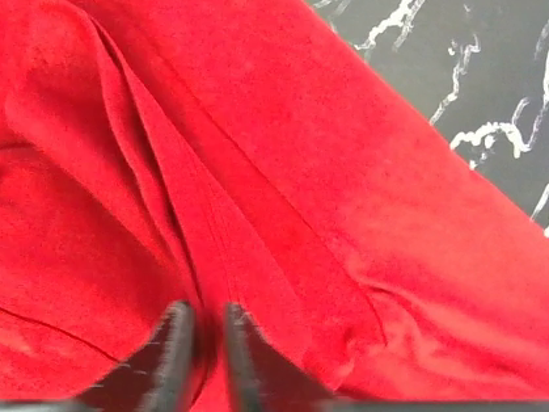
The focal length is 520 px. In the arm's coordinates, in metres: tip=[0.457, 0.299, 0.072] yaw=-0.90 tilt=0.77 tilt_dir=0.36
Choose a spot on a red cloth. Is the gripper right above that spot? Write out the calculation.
Red cloth: pixel (59, 130)
Where the gripper would land: (191, 299)
Error right in the picture ≈ -0.038 m
Error up in the picture ≈ 0.053 m
Picture right, in the arm's axes = (cos(yaw), sin(yaw)) = (cos(-0.90), sin(-0.90)) = (0.622, -0.783)
Picture up, in the arm's axes = (-sin(yaw), cos(yaw)) = (0.783, 0.622)
Move = error right · picture right + error up · picture up = -0.038 · (0.622, -0.783) + 0.053 · (0.783, 0.622) = (0.018, 0.063) m
Goal = tip + move = (0.457, 0.299) + (0.018, 0.063) = (0.475, 0.362) m
Distance to move = √(0.018² + 0.063²) = 0.066 m
Lined up (within 0.02 m)? 0.066 ≥ 0.02, so no
